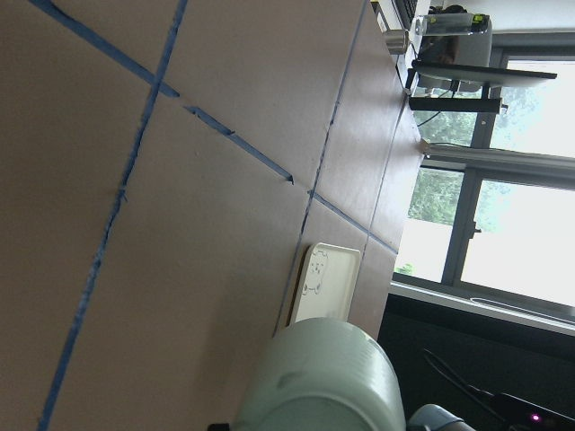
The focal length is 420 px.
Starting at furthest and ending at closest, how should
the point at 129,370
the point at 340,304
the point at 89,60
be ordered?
the point at 340,304
the point at 129,370
the point at 89,60

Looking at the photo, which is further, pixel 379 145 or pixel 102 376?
pixel 379 145

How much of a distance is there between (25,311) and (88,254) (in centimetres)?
6.4

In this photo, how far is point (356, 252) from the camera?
99.6cm

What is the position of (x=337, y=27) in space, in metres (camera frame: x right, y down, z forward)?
(0.084, -0.325, 0.711)

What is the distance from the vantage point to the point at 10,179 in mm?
296

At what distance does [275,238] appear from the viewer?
25.63 inches

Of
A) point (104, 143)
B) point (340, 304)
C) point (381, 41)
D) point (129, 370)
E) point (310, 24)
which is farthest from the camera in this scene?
point (340, 304)

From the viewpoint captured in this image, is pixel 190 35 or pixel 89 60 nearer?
pixel 89 60

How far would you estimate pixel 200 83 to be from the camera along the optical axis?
447 mm

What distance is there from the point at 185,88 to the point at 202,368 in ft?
1.141

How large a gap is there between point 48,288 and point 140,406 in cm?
19.0

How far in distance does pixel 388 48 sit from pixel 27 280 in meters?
0.946

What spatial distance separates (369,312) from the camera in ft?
4.117

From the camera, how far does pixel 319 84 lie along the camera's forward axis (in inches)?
27.23

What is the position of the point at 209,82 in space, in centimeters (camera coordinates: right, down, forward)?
(-8.6, -14.9, 45.9)

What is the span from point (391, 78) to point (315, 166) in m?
0.437

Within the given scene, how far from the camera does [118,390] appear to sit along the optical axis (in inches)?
16.53

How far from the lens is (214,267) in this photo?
1.721 ft

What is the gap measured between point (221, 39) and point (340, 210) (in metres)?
0.494

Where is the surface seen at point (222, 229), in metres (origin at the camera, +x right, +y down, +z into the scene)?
(-0.083, 0.014, 0.526)

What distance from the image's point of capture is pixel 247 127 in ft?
1.754

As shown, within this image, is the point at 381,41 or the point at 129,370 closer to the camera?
the point at 129,370
